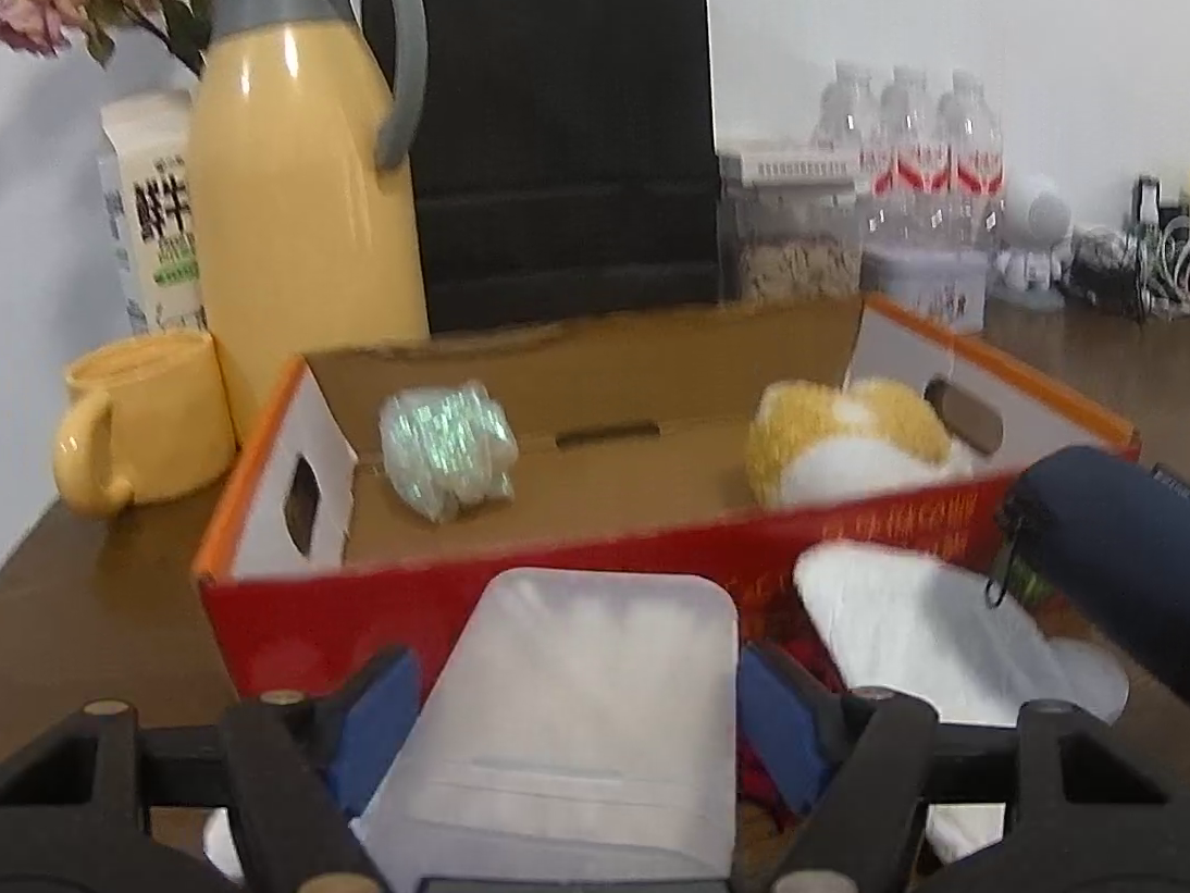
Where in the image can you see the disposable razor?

I can't spot any disposable razor.

Where in the image do you see a yellow-and-white plush toy, and how far from the camera (in cm)?

[848, 445], 31.4 centimetres

Locate the glittery wrapped ball and estimate the distance from the camera (cm).

[448, 445], 35.8 centimetres

